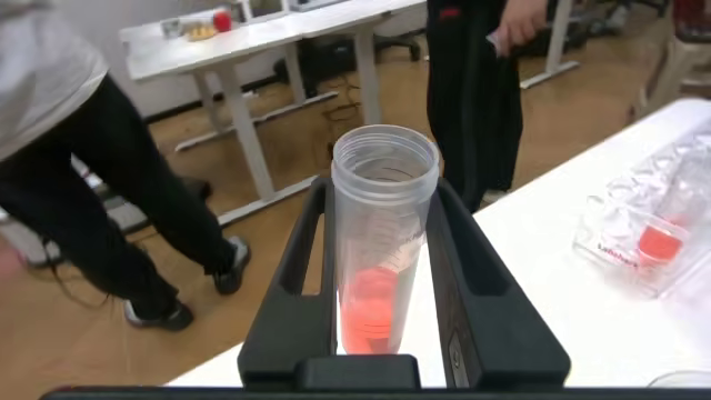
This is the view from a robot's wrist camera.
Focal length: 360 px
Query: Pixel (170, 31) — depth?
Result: Approximately 154.4 cm
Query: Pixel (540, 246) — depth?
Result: Approximately 37.2 cm
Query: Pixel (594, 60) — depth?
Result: Approximately 251.8 cm
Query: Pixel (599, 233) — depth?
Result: Approximately 35.4 cm
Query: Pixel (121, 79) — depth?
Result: Approximately 259.3 cm
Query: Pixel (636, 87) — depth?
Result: Approximately 212.2 cm
